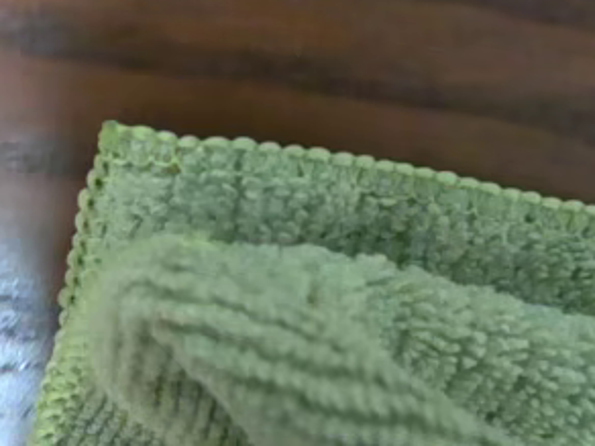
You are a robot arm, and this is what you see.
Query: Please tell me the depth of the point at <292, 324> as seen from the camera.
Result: 7.1 centimeters
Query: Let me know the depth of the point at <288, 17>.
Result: 7.7 centimeters
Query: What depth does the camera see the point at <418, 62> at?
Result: 8.0 centimeters
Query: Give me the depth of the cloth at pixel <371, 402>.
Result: 6.7 centimeters
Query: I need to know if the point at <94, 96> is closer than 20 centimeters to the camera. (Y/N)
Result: Y
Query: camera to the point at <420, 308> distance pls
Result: 7.8 centimeters
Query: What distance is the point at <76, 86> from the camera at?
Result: 7.5 centimeters
